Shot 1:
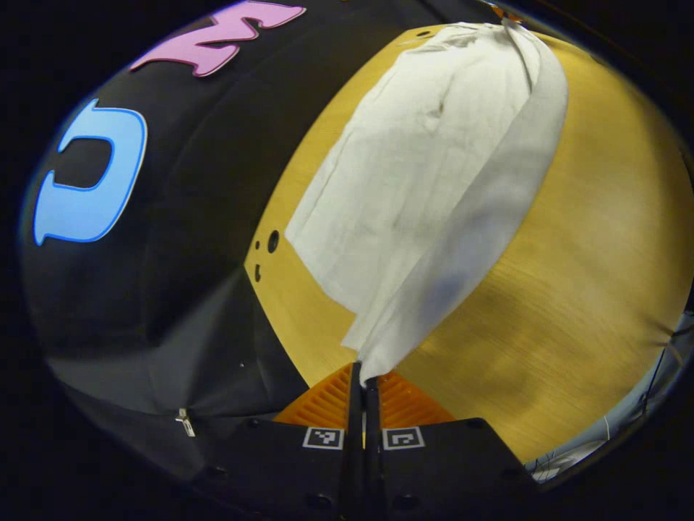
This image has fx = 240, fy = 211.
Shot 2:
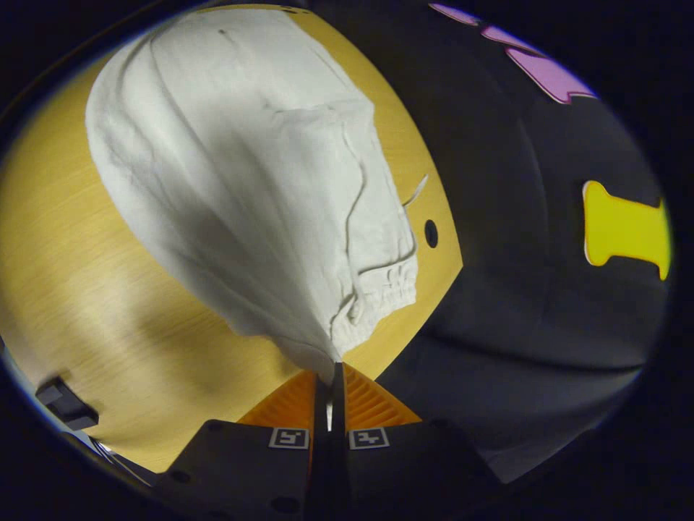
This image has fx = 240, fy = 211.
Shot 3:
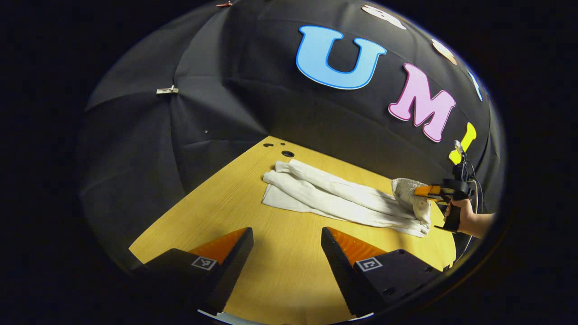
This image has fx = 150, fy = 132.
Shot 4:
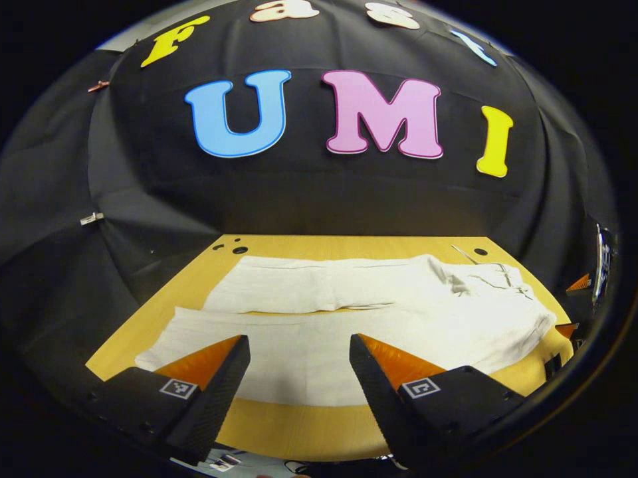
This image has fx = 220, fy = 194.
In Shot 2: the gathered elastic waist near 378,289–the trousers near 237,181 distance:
0.19 m
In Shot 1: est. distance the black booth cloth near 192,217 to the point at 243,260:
0.24 m
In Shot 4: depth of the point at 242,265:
0.58 m
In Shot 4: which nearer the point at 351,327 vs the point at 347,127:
the point at 351,327
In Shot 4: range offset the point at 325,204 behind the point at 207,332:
0.34 m
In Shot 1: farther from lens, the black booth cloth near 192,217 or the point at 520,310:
the black booth cloth near 192,217
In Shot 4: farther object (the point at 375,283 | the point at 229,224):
the point at 229,224
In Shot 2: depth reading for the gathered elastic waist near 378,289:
0.26 m
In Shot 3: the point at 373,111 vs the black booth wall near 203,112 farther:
the black booth wall near 203,112
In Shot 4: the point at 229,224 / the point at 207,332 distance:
0.51 m
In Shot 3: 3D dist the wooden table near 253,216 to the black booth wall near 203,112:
0.57 m
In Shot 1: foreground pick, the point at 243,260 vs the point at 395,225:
the point at 395,225
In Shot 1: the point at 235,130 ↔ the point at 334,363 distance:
0.53 m
